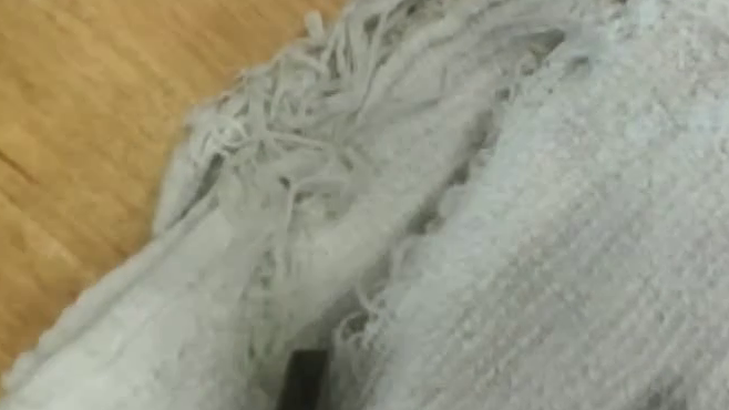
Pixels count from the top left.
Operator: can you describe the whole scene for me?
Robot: a pale grey-white, towel-like cloth with frayed, stringy edges lies in folds over most of the view. a warm brown wood-look surface shows at the upper left, and a dark narrow tip pokes in at the bottom. the picture is a bit blurry.
Operator: In this image, is the spot at (72, 234) over 100 mm away from the camera? Answer yes or no.
Robot: Yes
Operator: Tell me the distance from the viewpoint to the towel at (681, 232). Answer in millimetres. Just the number.
Robot: 171
Operator: In this picture, how far from the camera is the spot at (218, 38)? Answer in millimetres. Just the number.
Robot: 193
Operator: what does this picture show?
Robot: it's a blurry close-up of a pale, frayed cloth folded on a brown wood-look surface.
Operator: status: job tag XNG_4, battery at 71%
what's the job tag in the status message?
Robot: the job tag is XNG_4.
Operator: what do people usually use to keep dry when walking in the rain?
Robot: an umbrella
Operator: Tell me the distance from the viewpoint to the spot at (134, 341). Answer in millimetres. Just the number.
Robot: 179
